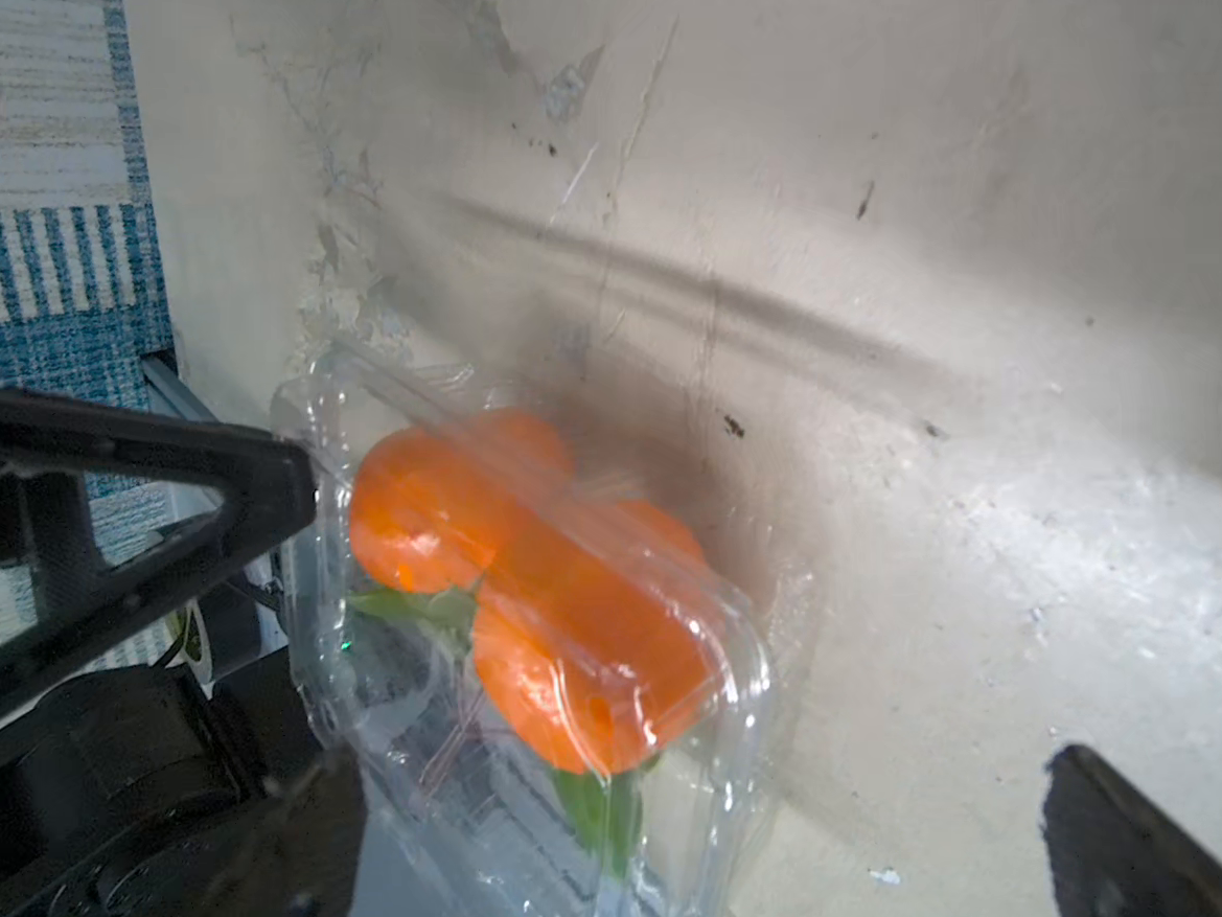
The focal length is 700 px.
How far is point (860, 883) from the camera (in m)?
0.199
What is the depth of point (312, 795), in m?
0.084
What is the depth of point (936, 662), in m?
0.169
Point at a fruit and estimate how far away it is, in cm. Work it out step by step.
Pixel: (595, 670)
Edges: (479, 606), (693, 723)
Size in the image = sqrt((693 - 479)**2 + (723 - 606)**2) = 244 px
Actual size ~ 5.7 cm
Depth = focal length * actual size / size in the image = 700 * 5.7 / 244 = 16.4 cm
